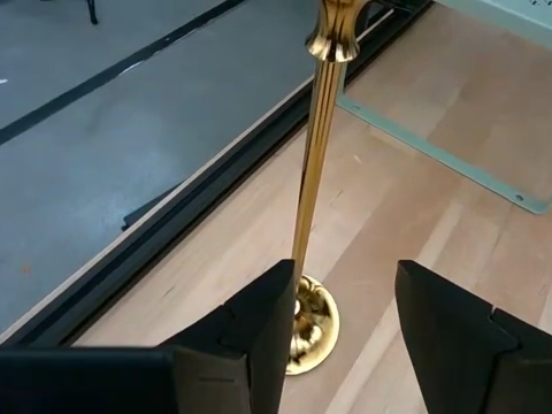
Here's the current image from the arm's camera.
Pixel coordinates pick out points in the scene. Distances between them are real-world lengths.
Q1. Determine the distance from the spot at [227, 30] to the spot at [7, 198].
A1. around 1212 mm

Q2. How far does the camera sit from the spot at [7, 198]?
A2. around 1296 mm

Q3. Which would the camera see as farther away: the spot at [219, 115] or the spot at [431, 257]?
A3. the spot at [219, 115]

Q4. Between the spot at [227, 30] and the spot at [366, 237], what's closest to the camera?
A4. the spot at [366, 237]

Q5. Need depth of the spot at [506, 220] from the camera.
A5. around 293 mm

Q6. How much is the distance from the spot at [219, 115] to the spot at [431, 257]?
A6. around 1372 mm

